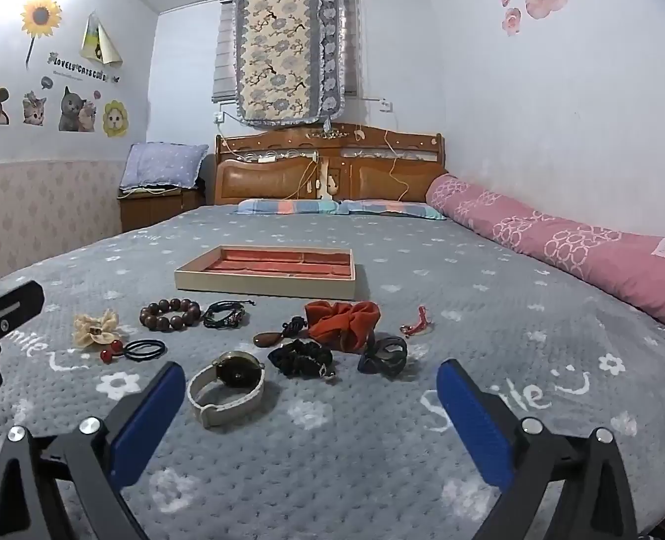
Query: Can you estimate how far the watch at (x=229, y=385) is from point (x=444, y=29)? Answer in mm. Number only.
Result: 2736
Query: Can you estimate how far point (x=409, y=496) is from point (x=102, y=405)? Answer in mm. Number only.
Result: 264
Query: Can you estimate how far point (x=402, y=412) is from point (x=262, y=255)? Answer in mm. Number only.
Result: 564
